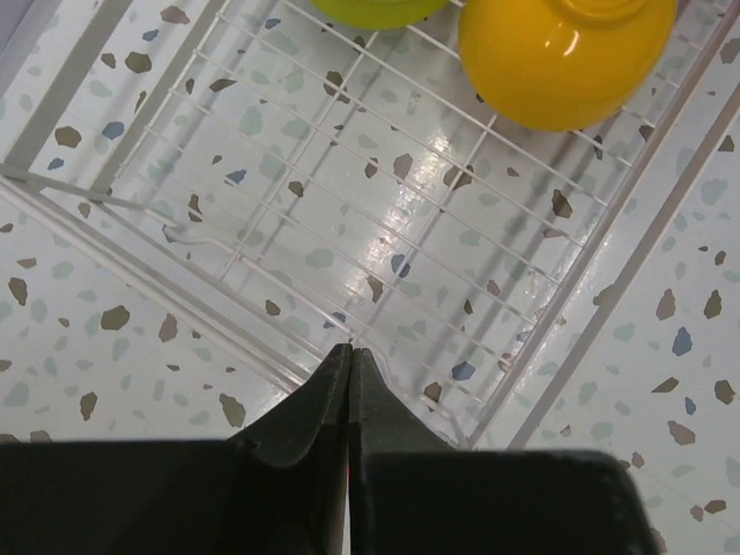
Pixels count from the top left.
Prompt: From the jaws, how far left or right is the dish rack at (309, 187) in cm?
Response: left 3.7

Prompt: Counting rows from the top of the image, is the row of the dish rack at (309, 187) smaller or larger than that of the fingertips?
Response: smaller

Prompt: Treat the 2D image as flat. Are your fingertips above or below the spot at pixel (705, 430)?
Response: above

